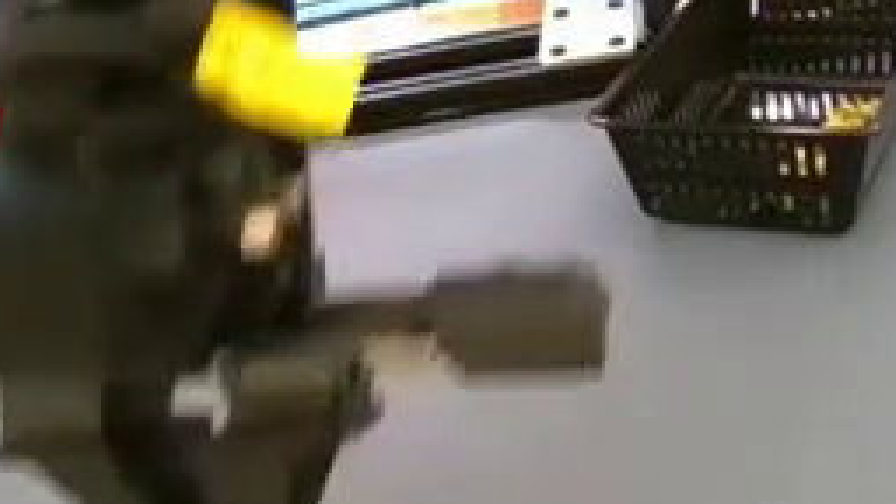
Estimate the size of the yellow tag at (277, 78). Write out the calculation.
True span ≈ 3.2 cm
Edge pixels: (206, 42), (346, 113)
Span in the image = √((346 - 206)² + (113 - 42)²) = 157 px
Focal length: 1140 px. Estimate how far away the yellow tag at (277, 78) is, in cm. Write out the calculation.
Distance from the camera = focal length × true span / span in the image = 1140 × 3.2 / 157 = 23.2 cm
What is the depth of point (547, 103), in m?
0.589
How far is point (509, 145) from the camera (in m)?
0.562
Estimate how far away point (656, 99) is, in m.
0.497
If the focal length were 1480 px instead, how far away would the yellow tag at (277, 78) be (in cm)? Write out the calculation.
Distance from the camera = focal length × true span / span in the image = 1480 × 3.2 / 157 = 30.2 cm
